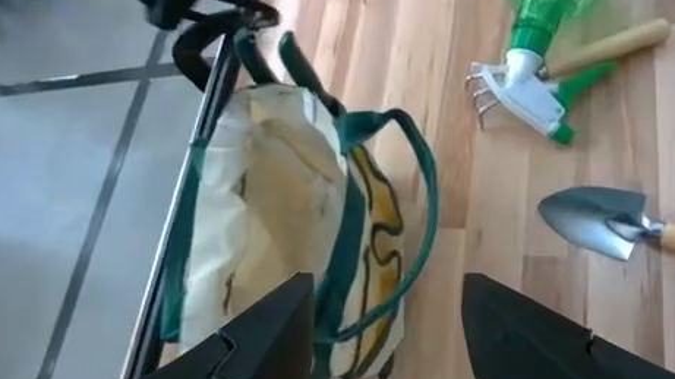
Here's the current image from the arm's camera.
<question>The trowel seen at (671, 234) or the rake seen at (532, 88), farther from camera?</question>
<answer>The rake</answer>
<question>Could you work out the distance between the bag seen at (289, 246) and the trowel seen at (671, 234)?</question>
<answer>270 millimetres</answer>
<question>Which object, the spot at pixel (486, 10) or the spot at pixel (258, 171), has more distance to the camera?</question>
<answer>The spot at pixel (486, 10)</answer>
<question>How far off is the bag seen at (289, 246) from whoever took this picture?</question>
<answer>383 millimetres</answer>
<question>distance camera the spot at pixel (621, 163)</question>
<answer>343 millimetres</answer>
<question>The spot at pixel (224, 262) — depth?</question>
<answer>304 millimetres</answer>
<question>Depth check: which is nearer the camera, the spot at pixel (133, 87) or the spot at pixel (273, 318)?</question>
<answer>The spot at pixel (273, 318)</answer>
